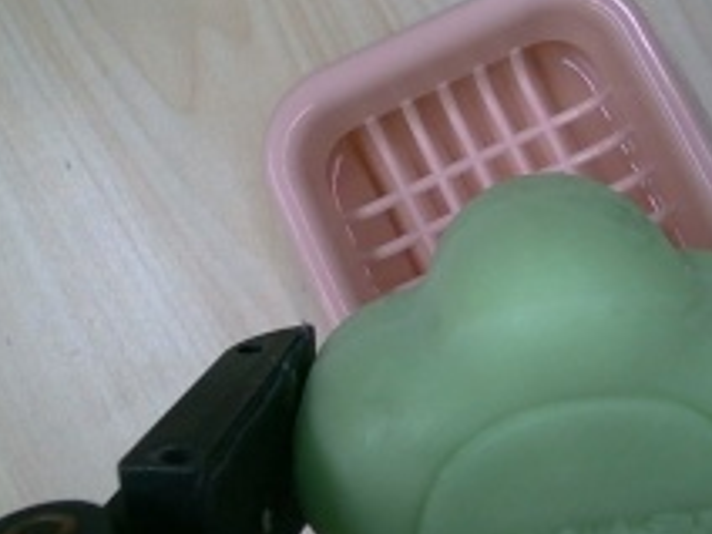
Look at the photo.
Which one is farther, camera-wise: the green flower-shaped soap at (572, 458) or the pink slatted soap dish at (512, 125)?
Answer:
the pink slatted soap dish
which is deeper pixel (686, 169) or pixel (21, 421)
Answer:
pixel (21, 421)
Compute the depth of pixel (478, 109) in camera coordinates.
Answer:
0.161 m
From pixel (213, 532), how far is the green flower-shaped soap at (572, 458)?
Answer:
0.033 m
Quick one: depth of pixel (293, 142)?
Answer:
0.154 m
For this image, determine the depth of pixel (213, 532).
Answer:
0.066 m
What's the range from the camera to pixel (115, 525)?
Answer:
0.068 m
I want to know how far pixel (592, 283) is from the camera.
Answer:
0.064 m
